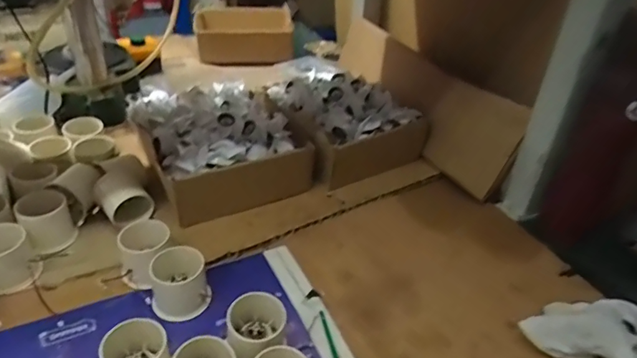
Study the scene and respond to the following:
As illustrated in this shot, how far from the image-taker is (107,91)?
739 millimetres

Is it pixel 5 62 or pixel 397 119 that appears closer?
pixel 397 119

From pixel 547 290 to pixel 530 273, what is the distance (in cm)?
2.7

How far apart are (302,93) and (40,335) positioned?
1.402 ft

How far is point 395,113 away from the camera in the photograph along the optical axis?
0.678 meters

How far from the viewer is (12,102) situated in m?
0.687

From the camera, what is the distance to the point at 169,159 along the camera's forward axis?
57.4 cm

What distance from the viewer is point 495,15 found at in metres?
0.679

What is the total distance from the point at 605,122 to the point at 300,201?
20.38 inches

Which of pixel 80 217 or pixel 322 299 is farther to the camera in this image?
pixel 80 217

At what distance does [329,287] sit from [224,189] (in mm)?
214

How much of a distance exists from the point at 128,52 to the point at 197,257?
0.551 meters

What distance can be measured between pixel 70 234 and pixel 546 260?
1.837 feet

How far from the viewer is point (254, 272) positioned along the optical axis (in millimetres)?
528

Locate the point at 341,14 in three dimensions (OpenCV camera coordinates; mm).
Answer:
(50, -361, 1047)

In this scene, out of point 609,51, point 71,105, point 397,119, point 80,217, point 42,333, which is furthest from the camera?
point 71,105

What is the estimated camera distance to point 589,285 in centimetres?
55.8

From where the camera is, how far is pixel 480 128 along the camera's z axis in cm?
68.7

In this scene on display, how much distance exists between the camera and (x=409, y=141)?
0.678 m

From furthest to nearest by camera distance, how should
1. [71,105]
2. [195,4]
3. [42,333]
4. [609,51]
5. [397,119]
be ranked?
[195,4]
[71,105]
[397,119]
[609,51]
[42,333]

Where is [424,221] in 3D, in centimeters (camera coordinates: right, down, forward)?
(13.4, 5.4, 60.4)

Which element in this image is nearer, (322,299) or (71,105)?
(322,299)

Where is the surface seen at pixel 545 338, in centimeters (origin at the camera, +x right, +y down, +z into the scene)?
(21.8, 15.3, 45.9)
